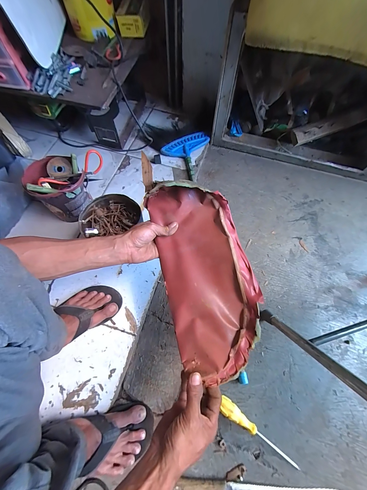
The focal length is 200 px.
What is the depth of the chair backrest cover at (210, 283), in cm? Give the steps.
Edges: (185, 180), (231, 380)
True size across the line of sight ≈ 40.7 cm
Size in the image = sqrt((231 - 185)^2 + (380 - 180)^2) = 205 px
Distance from the camera = focal length * true size / size in the image = 200 * 40.7 / 205 = 39.7 cm
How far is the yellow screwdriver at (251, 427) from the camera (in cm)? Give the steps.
Edges: (221, 398), (300, 470)
True size across the line of sight ≈ 24.6 cm
Size in the image = sqrt((300 - 221)^2 + (470 - 398)^2) = 107 px
Distance from the camera = focal length * true size / size in the image = 200 * 24.6 / 107 = 46.0 cm
